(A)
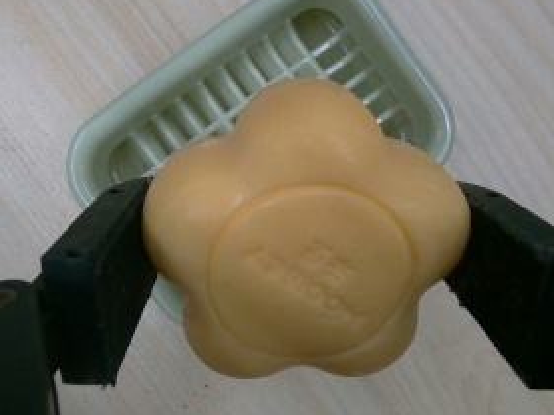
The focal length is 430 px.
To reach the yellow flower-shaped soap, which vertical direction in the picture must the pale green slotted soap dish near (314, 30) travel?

down

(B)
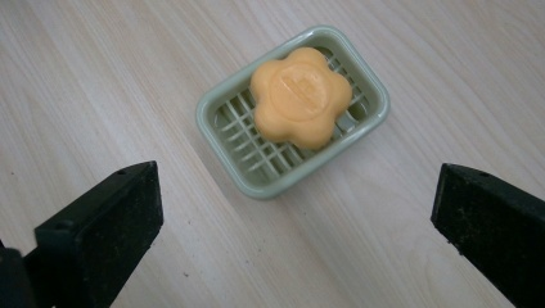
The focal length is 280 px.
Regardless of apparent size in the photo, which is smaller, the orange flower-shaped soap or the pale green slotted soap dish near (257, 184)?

the orange flower-shaped soap

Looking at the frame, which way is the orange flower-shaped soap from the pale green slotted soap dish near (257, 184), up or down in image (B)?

up

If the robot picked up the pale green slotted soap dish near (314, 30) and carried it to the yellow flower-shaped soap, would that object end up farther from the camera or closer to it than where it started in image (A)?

closer

